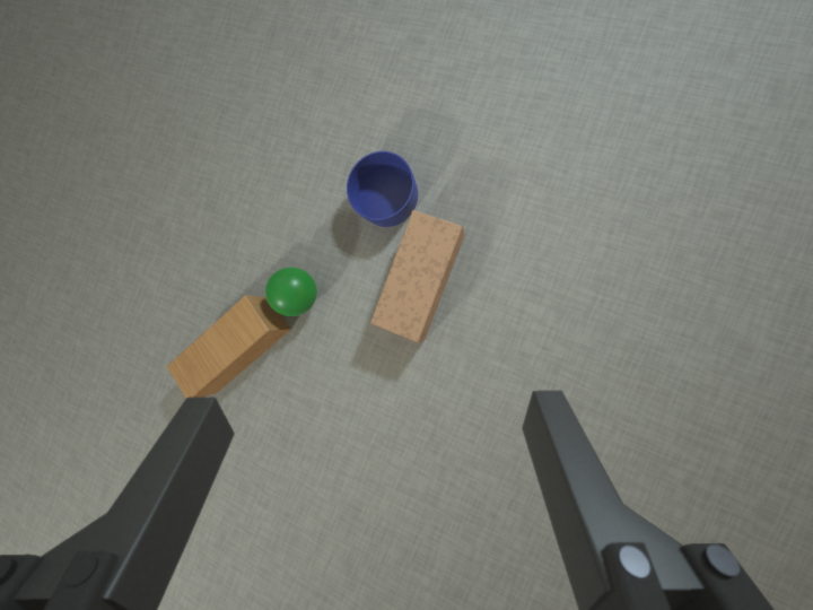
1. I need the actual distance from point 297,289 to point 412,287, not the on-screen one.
3 inches
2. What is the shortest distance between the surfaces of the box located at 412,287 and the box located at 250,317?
3 inches
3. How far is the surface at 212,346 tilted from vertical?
90 deg
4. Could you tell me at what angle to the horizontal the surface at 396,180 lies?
0 deg
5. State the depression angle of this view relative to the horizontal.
77 deg
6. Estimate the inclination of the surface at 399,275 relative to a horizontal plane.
0 deg
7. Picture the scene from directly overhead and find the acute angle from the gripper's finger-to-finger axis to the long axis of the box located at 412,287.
68 deg
